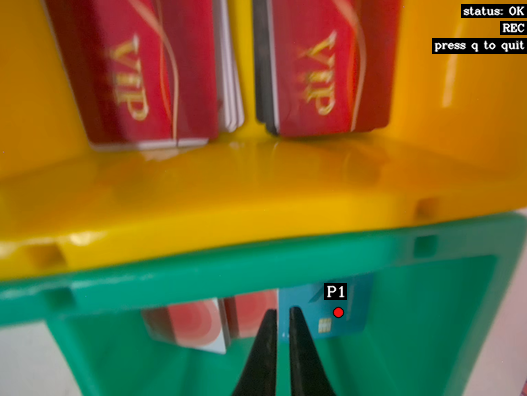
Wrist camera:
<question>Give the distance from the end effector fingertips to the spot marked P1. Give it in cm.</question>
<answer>6.5 centimeters, roughly.</answer>
